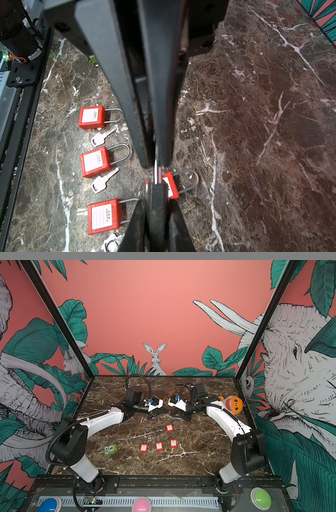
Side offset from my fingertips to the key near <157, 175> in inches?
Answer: Right by 0.1in
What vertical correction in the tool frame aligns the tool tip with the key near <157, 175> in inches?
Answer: Up by 1.1in
